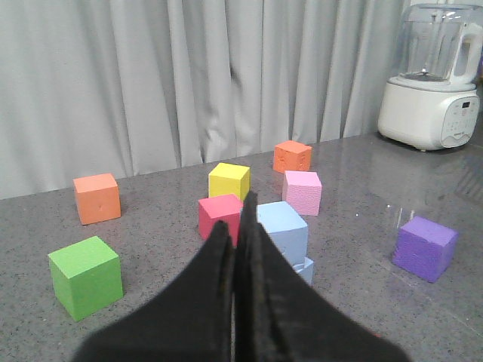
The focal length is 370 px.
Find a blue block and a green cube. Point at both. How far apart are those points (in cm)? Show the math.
Blue block: at (287, 229), depth ≈ 40.5 cm
Green cube: at (86, 267), depth ≈ 42.4 cm
Difference across the image ≈ 23.2 cm
Depth difference = 42.4 − 40.5 = 1.9 cm
Distance = √(difference across the image² + depth difference²) = √(23.2² + 1.9²) = 23.3 cm
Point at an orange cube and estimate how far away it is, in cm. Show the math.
Location: (98, 201)
Edges: (93, 176), (101, 220)
Size in the image = √((101 − 93)² + (220 − 176)²) = 45 px
Physical size ≈ 7.8 cm
Depth = focal length × physical size / size in the image = 370 × 7.8 / 45 = 64.1 cm
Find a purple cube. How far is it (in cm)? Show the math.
Location: (425, 248)
Edges: (398, 238), (451, 259)
Size in the image = √((451 − 398)² + (259 − 238)²) = 57 px
Physical size ≈ 8.1 cm
Depth = focal length × physical size / size in the image = 370 × 8.1 / 57 = 52.6 cm
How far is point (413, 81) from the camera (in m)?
0.98
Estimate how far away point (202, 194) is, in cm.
73.0
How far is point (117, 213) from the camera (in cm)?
63.5
